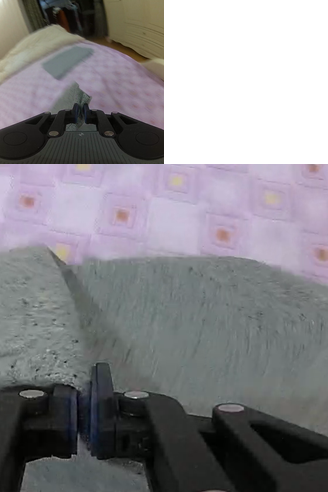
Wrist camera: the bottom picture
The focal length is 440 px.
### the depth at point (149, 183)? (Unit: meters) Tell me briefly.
From the viewpoint of this photo, point (149, 183) is 0.313 m away.

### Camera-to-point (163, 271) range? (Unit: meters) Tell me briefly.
Point (163, 271) sits 0.292 m from the camera.

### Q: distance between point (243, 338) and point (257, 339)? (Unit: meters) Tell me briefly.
Taking depth into account, point (243, 338) and point (257, 339) are 0.009 m apart.

